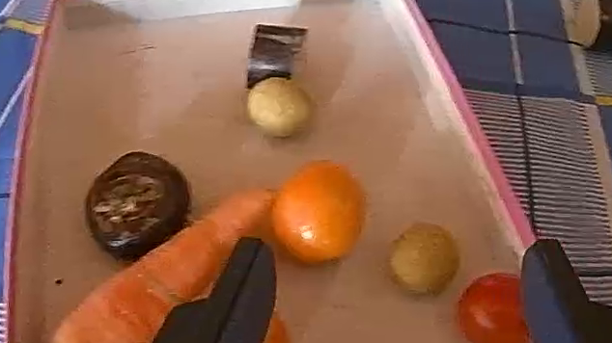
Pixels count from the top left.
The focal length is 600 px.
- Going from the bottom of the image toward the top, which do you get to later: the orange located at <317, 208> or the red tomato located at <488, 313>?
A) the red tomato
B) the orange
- B
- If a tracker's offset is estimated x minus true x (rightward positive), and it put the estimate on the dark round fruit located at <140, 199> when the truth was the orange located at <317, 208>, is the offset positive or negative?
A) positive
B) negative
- B
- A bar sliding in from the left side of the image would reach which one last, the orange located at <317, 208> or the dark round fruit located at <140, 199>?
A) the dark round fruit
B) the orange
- B
